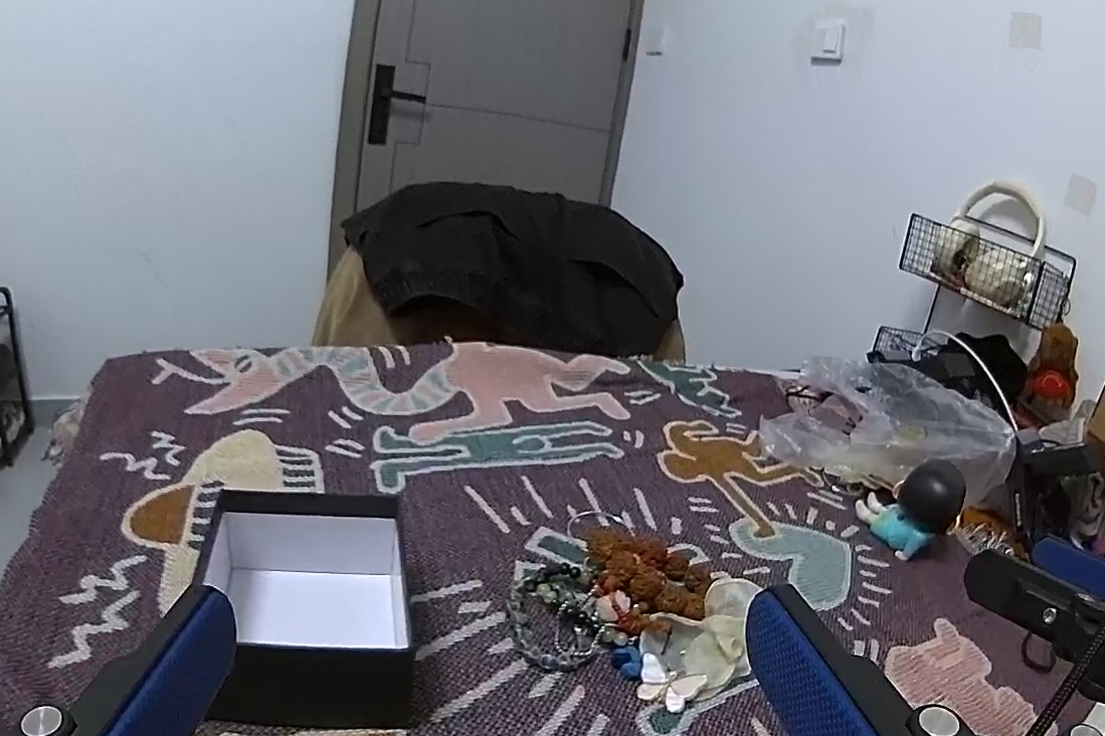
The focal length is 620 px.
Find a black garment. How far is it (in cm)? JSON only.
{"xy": [513, 268], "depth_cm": 83.0}
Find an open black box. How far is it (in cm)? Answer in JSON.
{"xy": [314, 605], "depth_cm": 32.8}
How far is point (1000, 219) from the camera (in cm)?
70.7
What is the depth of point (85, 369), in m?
1.632
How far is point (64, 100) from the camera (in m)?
1.258
